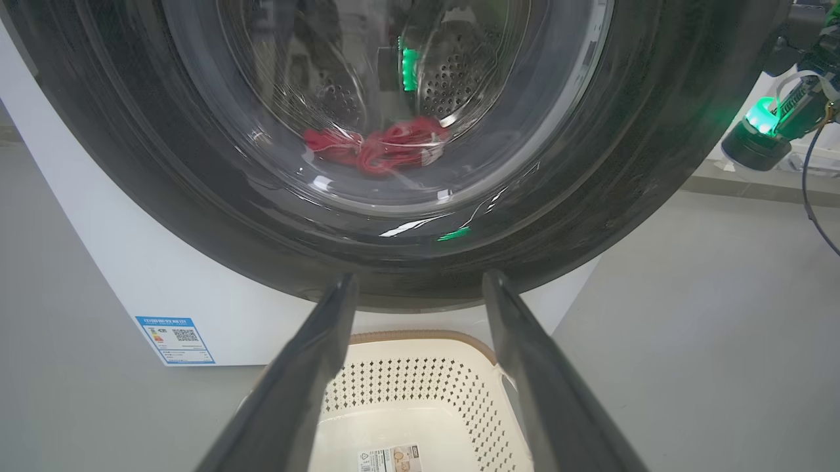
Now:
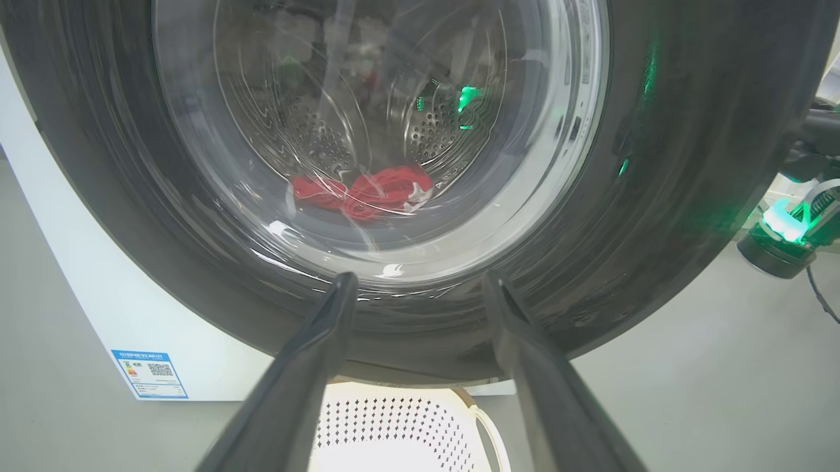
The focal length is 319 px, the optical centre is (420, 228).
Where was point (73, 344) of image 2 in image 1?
[100, 316]
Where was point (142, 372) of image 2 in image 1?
[167, 337]
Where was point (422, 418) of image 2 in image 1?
[446, 378]
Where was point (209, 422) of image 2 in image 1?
[234, 388]
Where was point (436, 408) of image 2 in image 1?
[460, 367]
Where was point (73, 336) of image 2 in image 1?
[100, 309]
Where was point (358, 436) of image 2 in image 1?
[383, 397]
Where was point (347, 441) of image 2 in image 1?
[372, 401]
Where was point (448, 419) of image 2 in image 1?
[473, 378]
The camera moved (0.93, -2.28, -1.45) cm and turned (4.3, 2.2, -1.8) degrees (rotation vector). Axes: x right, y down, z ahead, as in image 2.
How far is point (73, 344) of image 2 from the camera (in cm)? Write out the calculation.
In image 1: (100, 316)
Lens distortion: too large to triangulate
Depth: about 49.0 cm
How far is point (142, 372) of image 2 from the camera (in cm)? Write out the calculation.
In image 1: (167, 337)
Lens distortion: too large to triangulate
Depth: about 38.7 cm
